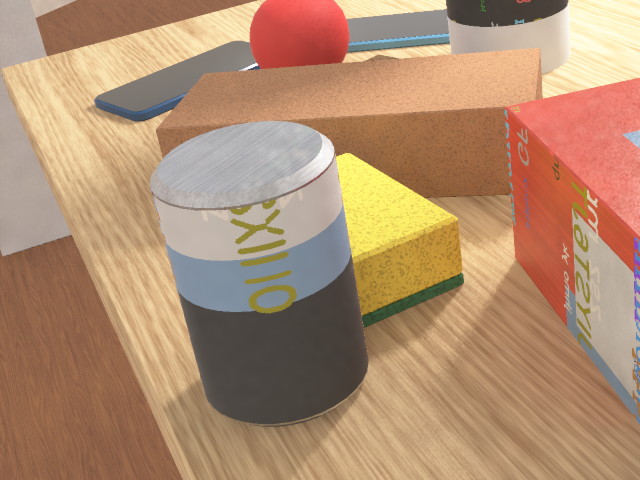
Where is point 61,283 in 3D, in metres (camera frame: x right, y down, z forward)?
(-0.605, 0.102, 2.348)

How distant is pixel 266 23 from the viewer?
0.741m

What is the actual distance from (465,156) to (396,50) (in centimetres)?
27.8

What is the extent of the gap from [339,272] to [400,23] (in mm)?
495

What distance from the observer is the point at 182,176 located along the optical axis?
0.385 metres

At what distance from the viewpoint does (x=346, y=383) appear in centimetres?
41.8

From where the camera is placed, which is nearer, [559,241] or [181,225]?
[181,225]

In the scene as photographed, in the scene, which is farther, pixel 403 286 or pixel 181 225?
pixel 403 286

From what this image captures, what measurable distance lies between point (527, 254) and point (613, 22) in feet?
1.255

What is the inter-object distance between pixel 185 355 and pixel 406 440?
12.7 centimetres

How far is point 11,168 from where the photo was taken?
7.984 ft

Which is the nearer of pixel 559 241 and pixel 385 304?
pixel 559 241

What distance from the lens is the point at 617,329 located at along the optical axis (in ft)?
1.265

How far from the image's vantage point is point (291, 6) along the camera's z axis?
737mm

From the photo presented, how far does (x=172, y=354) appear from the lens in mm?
479

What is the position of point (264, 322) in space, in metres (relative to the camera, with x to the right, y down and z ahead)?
(-0.022, 0.032, 0.389)

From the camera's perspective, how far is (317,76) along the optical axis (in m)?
0.630

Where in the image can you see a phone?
[173, 82]
